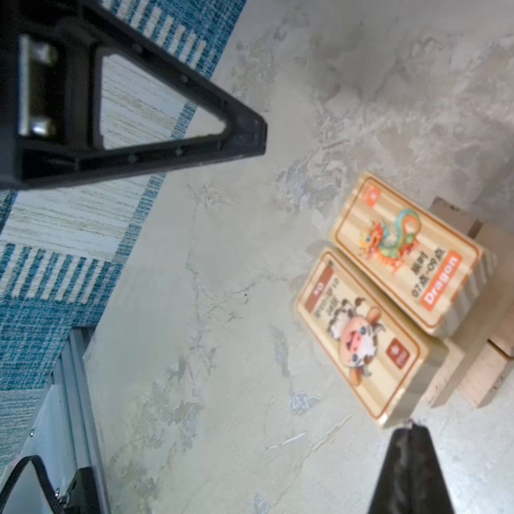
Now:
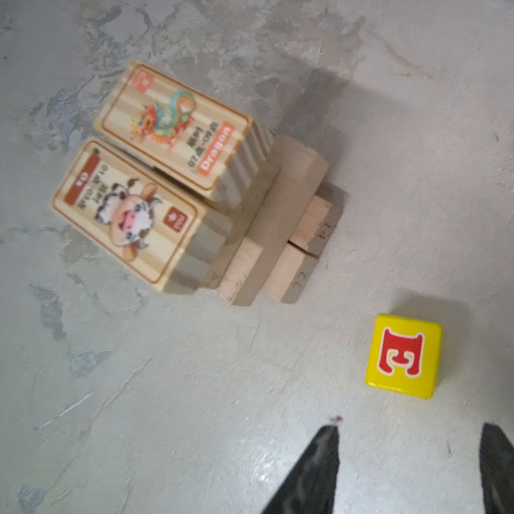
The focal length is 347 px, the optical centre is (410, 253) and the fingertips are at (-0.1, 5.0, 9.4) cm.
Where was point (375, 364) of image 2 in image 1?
out of view
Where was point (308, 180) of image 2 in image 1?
out of view
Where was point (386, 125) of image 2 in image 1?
out of view
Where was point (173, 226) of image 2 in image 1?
[395, 360]
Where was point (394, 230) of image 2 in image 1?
out of view
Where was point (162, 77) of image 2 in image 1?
[388, 191]
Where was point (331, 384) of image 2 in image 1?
out of view
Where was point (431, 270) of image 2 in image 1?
out of view
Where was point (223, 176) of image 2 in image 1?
[446, 313]
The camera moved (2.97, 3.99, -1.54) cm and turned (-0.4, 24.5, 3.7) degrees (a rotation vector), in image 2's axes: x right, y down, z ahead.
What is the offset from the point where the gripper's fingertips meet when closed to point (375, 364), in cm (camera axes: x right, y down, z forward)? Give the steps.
Same point in image 1: out of view, so can't triangulate
Depth ~ 14.6 cm
Right of the camera ~ -1.5 cm
Down from the camera ~ 4.4 cm
Offset = (right, down, depth) - fingertips = (-1.5, 4.4, 14.6) - (-0.1, 5.0, 9.4) = (-1.4, -0.6, 5.2) cm
Would closing now pinch that exact spot? no
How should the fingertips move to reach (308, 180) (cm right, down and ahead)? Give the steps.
Same point in image 1: out of view, so can't triangulate
Depth ~ 16.1 cm
Right of the camera ~ -4.7 cm
Down from the camera ~ -3.2 cm
Offset = (right, down, depth) - fingertips = (-4.7, -3.2, 16.1) - (-0.1, 5.0, 9.4) = (-4.6, -8.2, 6.7) cm
Would closing now pinch that exact spot? no
